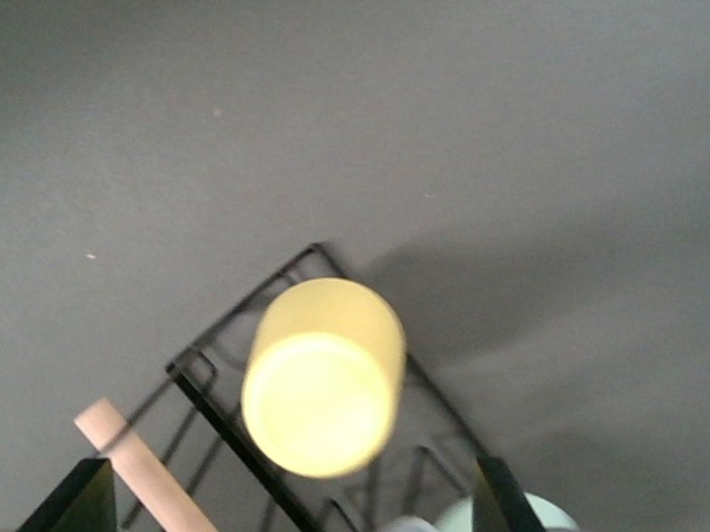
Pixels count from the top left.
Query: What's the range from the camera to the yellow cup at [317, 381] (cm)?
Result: 22.5 centimeters
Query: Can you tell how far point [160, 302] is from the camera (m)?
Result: 0.391 meters
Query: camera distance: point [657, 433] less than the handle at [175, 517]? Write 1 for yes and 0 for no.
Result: 0
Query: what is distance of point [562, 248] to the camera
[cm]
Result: 36.4 centimeters
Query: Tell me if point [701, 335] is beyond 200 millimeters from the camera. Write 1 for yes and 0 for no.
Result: 1
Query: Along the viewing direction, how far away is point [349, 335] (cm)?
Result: 23.0 centimeters
